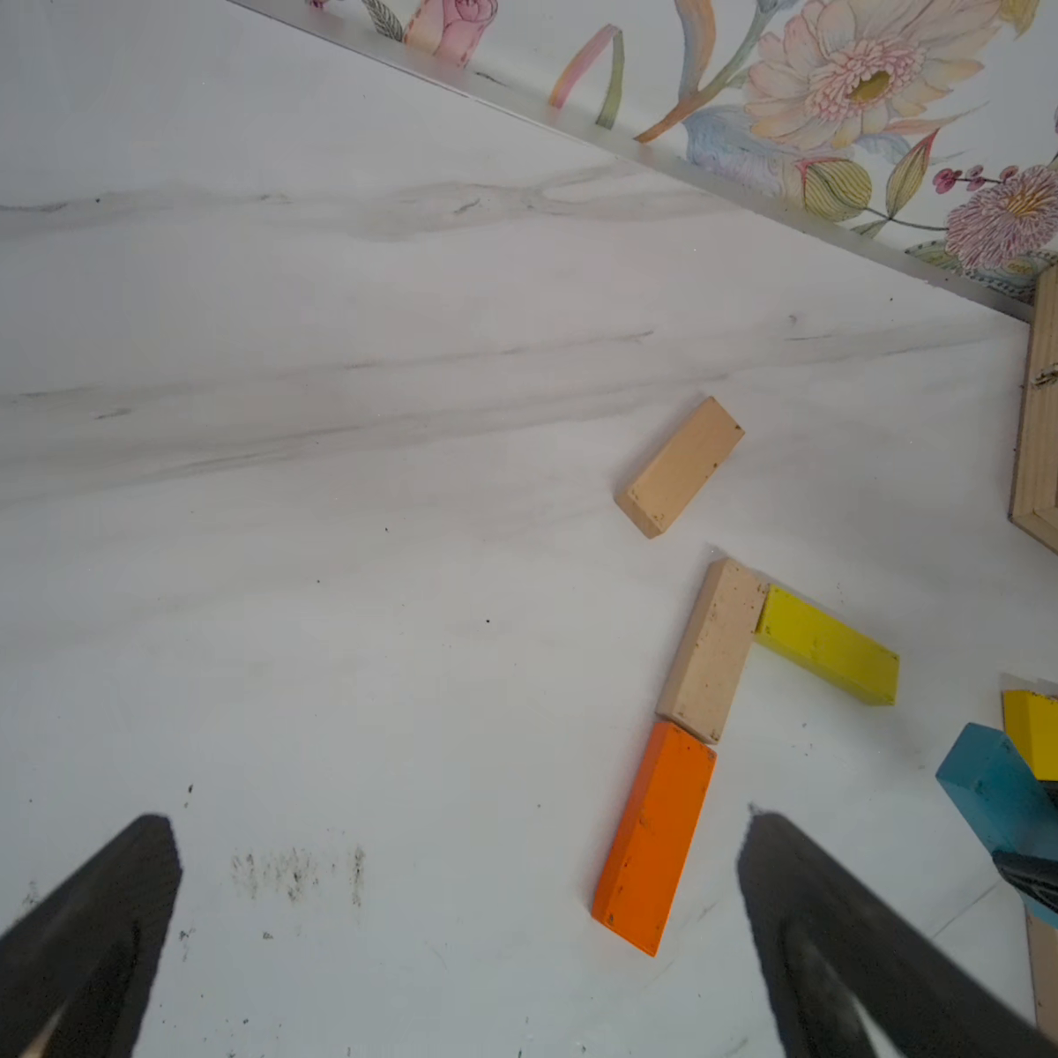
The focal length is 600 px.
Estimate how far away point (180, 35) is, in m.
0.338
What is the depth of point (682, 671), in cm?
29.7
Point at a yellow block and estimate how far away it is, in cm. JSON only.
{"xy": [801, 633], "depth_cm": 32.1}
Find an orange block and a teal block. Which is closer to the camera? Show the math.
Orange block: pixel (666, 799), depth ≈ 27.5 cm
Teal block: pixel (990, 784), depth ≈ 23.1 cm
Depths: 23.1 < 27.5
Answer: teal block
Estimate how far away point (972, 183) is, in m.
0.443
